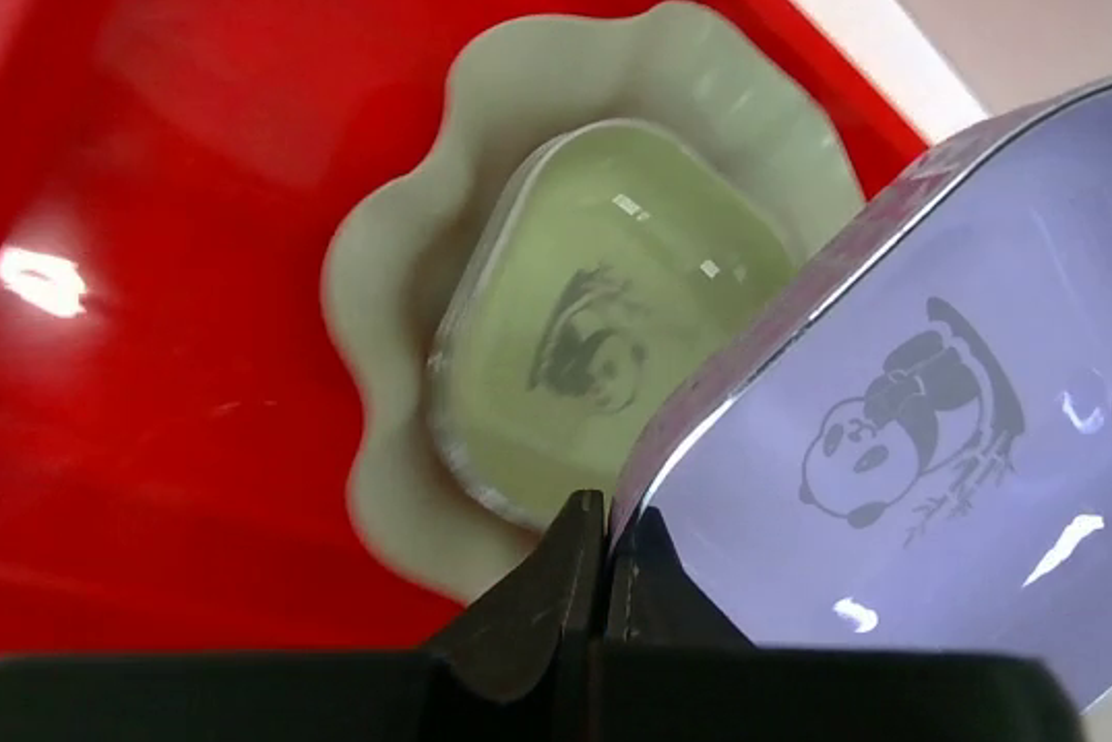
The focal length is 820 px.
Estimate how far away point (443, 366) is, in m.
0.25
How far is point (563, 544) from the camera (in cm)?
11.7
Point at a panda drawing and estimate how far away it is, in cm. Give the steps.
Location: (931, 428)
Edge pixels: (845, 521), (994, 357)
Span in pixels = √((994 − 845)² + (521 − 357)²) = 222 px
Actual span ≈ 4.7 cm
Distance = focal length × actual span ÷ span in pixels = 820 × 4.7 ÷ 222 = 17.4 cm
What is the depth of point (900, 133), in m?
0.31
